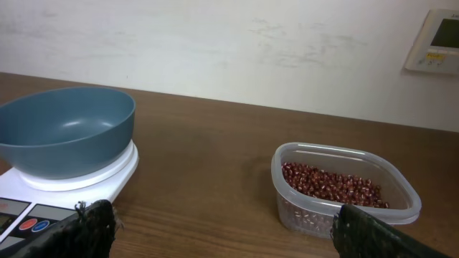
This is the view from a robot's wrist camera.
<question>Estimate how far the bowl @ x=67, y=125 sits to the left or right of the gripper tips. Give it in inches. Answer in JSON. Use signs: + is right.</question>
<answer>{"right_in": -10.0}</answer>
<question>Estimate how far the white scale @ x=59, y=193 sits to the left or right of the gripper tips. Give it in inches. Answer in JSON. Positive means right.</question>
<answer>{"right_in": -8.1}</answer>
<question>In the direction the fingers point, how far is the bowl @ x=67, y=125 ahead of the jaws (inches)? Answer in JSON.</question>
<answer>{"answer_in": 10.3}</answer>
